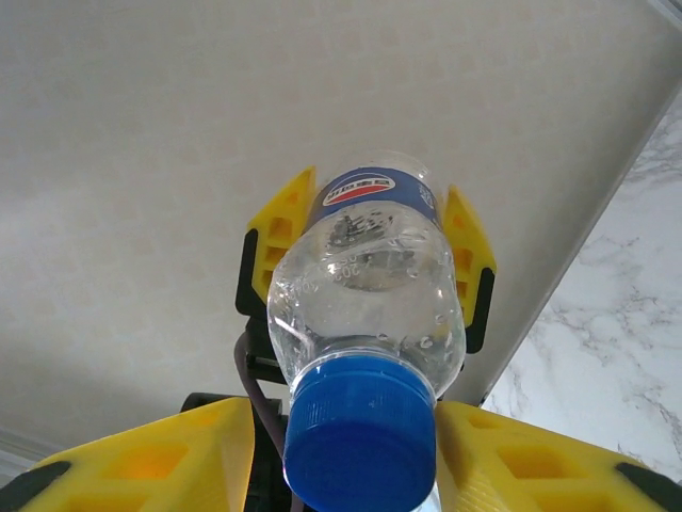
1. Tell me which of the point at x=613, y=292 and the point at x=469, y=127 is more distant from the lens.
In this photo, of the point at x=613, y=292 and the point at x=469, y=127, the more distant one is the point at x=469, y=127.
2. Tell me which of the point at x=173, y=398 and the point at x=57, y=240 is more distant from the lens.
In this photo, of the point at x=173, y=398 and the point at x=57, y=240, the more distant one is the point at x=173, y=398.
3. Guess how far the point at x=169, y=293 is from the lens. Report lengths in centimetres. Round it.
The camera depth at the point at x=169, y=293 is 57 cm.
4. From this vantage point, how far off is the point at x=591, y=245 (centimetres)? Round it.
Relative to the camera, the point at x=591, y=245 sits at a depth of 58 cm.
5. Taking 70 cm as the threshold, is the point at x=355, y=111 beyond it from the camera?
No
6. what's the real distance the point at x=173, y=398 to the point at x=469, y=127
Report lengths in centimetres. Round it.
The real-world distance between the point at x=173, y=398 and the point at x=469, y=127 is approximately 58 cm.
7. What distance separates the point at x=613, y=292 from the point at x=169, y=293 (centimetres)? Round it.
From the point at x=613, y=292 to the point at x=169, y=293 it is 57 cm.
